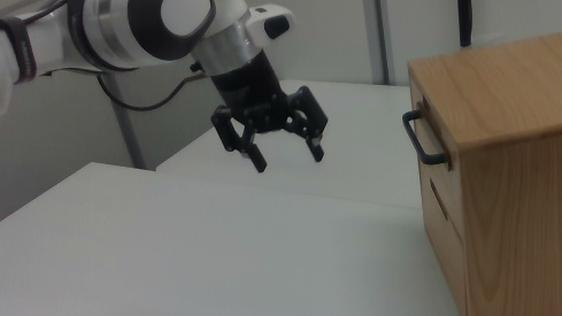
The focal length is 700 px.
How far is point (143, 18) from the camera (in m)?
0.701
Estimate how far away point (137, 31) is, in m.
0.705
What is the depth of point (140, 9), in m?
0.699
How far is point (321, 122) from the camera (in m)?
0.904
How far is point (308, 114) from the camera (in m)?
0.884
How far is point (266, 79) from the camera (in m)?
0.860
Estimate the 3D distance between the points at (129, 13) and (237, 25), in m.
0.142
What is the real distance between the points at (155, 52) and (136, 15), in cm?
4.0
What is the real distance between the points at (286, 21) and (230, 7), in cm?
7.5
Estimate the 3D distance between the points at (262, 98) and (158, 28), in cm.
18.0
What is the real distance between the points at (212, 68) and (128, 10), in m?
0.145
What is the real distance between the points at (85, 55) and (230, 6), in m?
0.169
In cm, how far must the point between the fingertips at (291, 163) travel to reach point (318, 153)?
5.3
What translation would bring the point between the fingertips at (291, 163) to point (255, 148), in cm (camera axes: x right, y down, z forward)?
-5.0, -2.1, 0.2
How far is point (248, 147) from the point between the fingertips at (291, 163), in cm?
6.2
